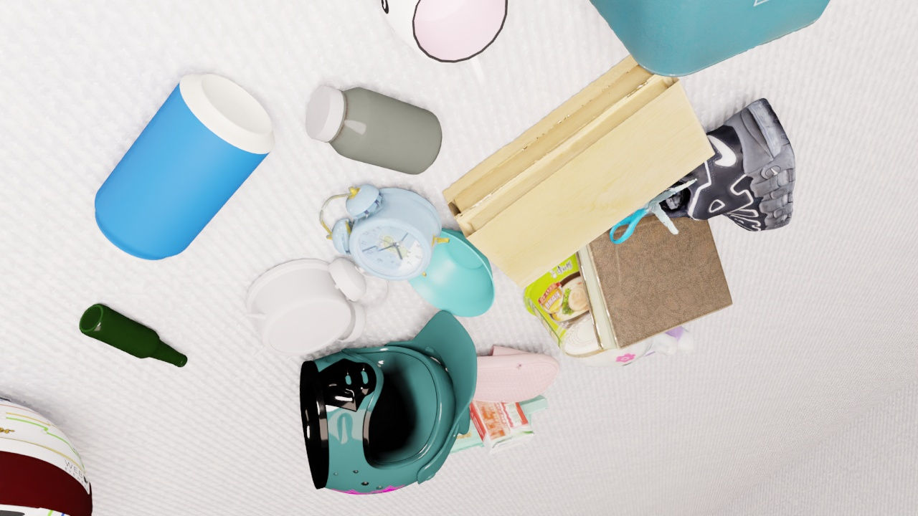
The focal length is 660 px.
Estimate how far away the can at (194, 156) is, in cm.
50.9
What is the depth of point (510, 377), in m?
0.946
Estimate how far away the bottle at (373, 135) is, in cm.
55.7
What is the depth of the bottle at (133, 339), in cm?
67.3
